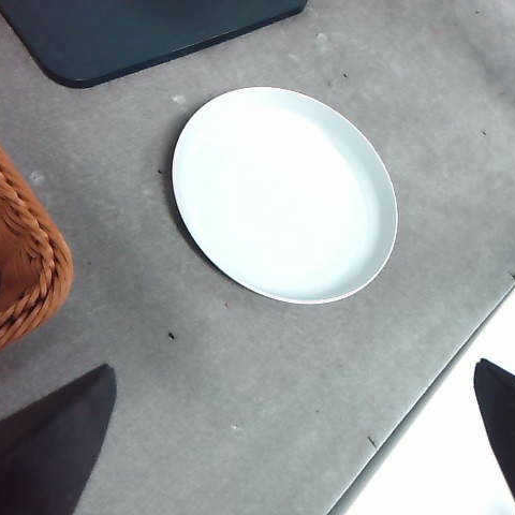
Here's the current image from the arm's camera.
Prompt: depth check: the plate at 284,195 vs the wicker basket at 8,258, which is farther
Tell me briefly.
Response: The plate is more distant.

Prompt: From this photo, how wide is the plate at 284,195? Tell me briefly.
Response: I'd put it at 18.8cm.

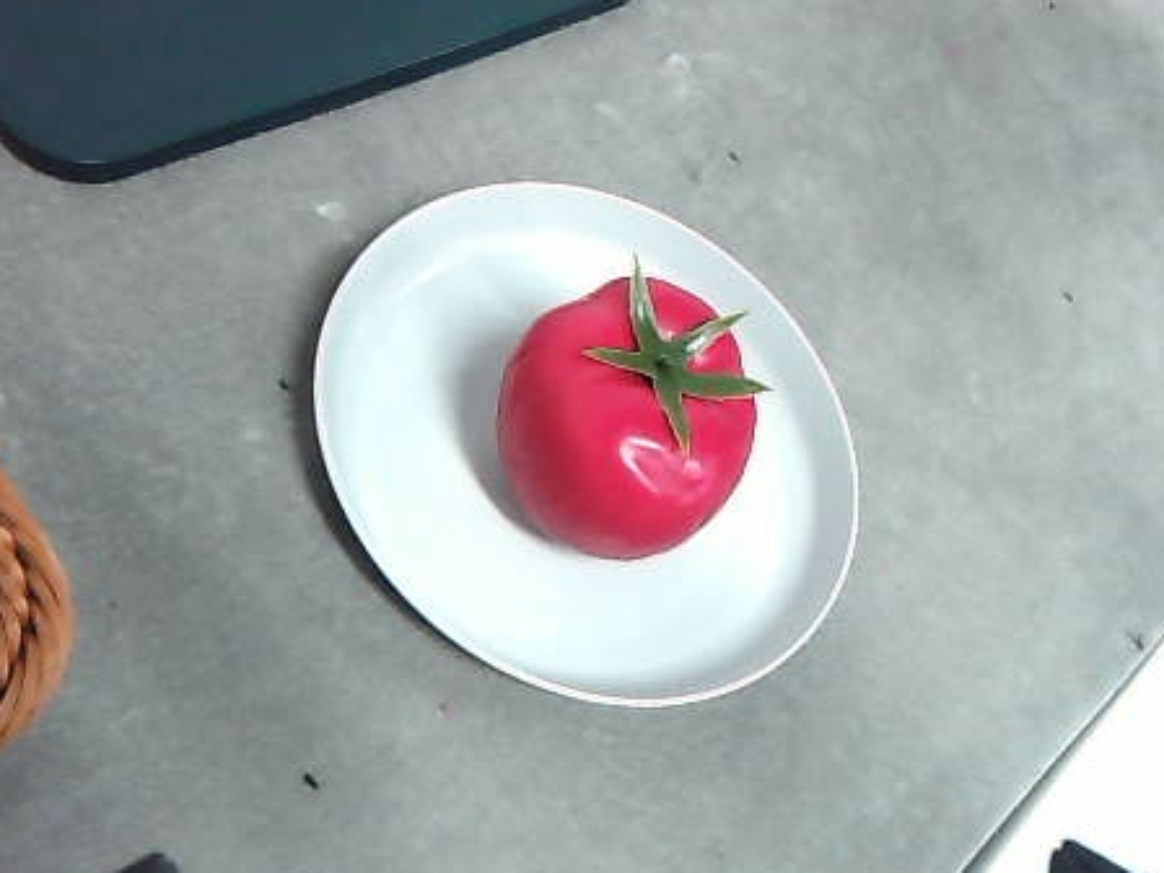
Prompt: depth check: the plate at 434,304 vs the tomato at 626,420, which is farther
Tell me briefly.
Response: The plate is more distant.

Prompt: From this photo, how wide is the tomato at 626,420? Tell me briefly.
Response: I'd put it at 7.7cm.

